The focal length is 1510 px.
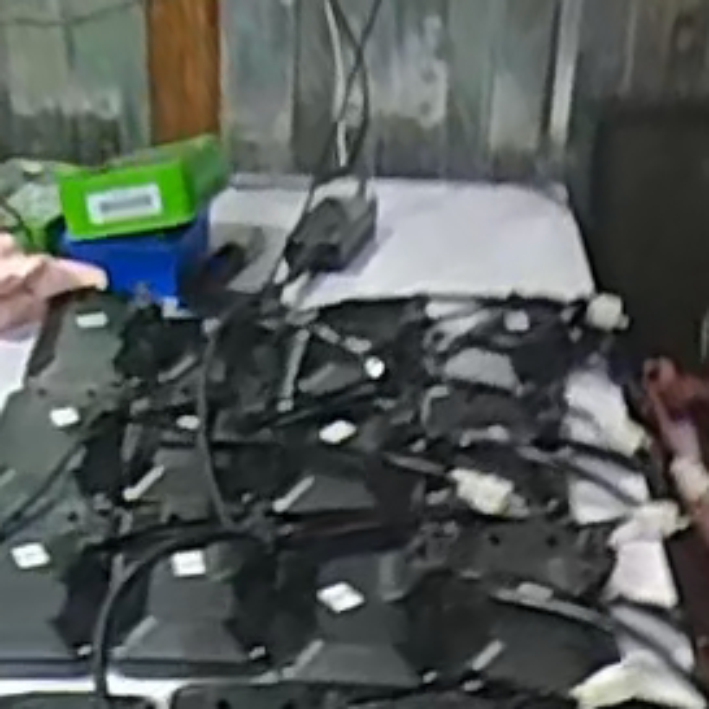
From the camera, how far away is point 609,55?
5.127 ft

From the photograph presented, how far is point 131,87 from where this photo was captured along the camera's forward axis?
1690 millimetres

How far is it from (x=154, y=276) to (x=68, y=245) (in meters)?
0.075

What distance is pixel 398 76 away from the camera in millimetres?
1612

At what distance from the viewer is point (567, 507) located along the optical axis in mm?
949

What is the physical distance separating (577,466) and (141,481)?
0.937 feet

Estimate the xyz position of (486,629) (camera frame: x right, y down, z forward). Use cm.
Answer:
(7.2, 15.0, 81.6)

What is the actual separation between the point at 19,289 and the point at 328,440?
0.333m

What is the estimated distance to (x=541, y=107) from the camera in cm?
166.2

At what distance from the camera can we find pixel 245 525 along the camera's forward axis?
92.5 cm

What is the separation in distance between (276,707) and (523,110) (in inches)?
40.70

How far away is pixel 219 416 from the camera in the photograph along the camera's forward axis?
100.3 centimetres

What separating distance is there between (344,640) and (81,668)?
0.472 feet

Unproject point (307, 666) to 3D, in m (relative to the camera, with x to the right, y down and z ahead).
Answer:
(-0.025, 0.165, 0.791)

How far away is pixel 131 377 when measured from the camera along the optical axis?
108.1 centimetres

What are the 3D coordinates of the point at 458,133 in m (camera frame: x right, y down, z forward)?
(0.110, -0.234, 1.659)

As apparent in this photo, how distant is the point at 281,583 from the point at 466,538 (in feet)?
0.392

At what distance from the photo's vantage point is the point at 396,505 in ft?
3.044
